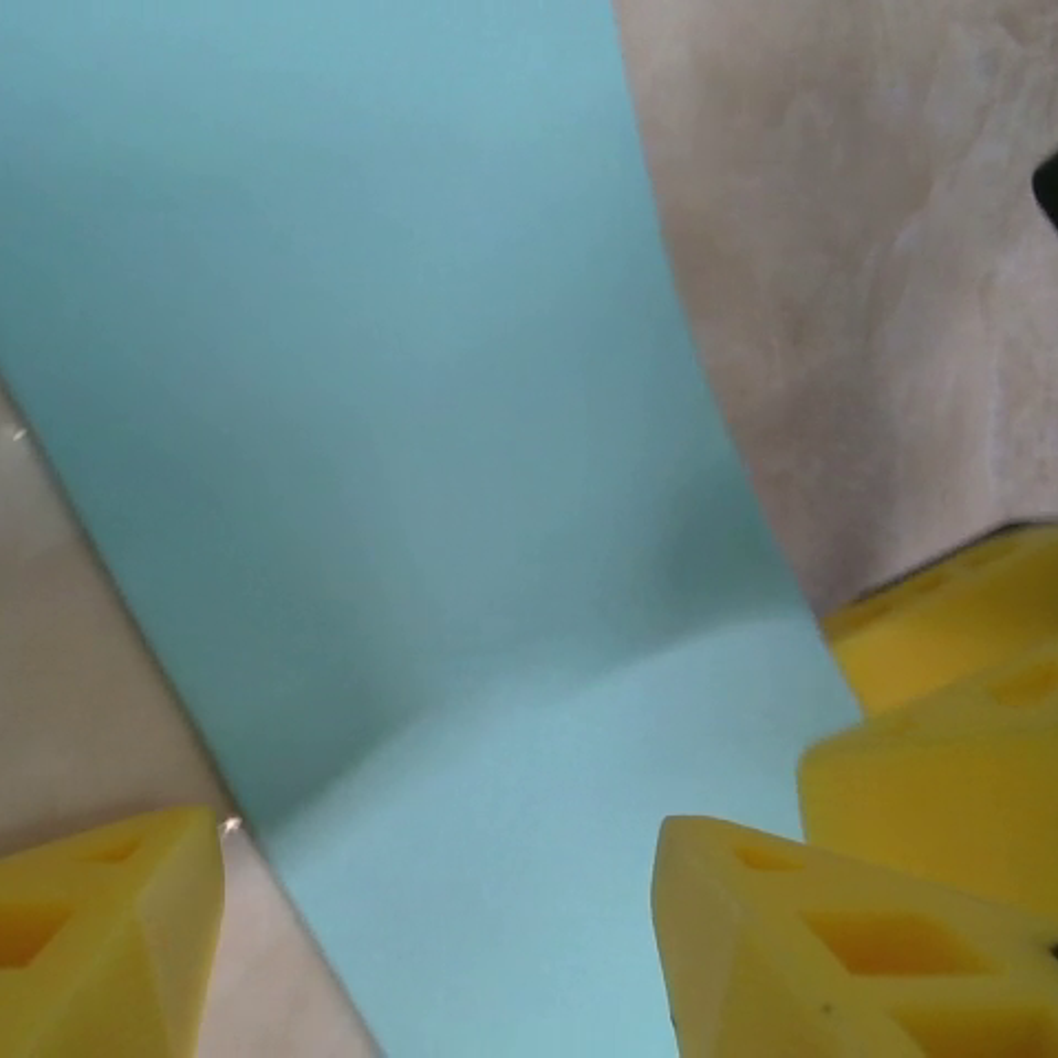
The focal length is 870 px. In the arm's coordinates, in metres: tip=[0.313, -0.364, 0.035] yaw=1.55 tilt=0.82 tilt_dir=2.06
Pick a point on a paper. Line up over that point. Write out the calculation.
Paper: at (309, 274)
Spot straight below the gripper: (332, 800)
Error right in the picture: about -0.003 m
Error up in the picture: about 0.064 m
Picture right, in the arm's axes = (cos(yaw), sin(yaw)) = (cos(1.55), sin(1.55)) = (0.021, 1.000)
Picture up, in the arm's axes = (-sin(yaw), cos(yaw)) = (-1.000, 0.021)
Move = error right * picture right + error up * picture up = -0.003 * (0.021, 1.000) + 0.064 * (-1.000, 0.021) = (-0.064, -0.002) m
Target = tip + move = (0.313, -0.364) + (-0.064, -0.002) = (0.249, -0.366) m
Length of the move = sqrt((-0.064)^2 + (-0.002)^2) = 0.064 m
Lined up before the move (within 0.02 m)? 0.064 >= 0.02, so no
